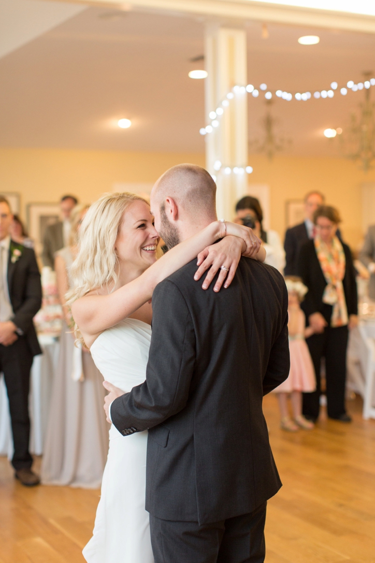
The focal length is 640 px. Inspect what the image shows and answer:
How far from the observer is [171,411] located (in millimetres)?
1382

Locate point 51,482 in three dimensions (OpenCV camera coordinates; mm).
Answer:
(-843, 1242, 3967)

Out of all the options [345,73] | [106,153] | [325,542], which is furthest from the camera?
[106,153]

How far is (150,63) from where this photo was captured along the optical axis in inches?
234

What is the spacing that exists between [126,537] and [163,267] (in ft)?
2.38

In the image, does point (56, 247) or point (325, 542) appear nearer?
point (325, 542)

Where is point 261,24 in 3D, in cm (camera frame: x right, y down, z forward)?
(52, -179, 444)

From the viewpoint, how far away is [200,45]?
17.6ft

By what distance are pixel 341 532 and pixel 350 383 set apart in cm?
307

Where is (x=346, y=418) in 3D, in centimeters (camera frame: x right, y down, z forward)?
(129, 111, 522)

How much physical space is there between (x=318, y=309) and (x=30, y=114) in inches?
183

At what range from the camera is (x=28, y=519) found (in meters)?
3.38

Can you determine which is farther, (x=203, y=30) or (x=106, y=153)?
(x=106, y=153)

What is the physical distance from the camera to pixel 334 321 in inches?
203

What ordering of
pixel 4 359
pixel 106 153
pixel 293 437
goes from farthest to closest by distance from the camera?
pixel 106 153 > pixel 293 437 > pixel 4 359

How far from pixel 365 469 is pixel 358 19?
3.16 metres

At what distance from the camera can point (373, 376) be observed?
5.42 meters

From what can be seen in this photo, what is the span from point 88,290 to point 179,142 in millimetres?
8676

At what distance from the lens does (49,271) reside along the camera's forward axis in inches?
200

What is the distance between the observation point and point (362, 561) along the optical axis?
2832mm

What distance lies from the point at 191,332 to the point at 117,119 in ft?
24.6

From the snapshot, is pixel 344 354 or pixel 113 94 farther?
pixel 113 94

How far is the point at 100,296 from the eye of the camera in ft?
5.54
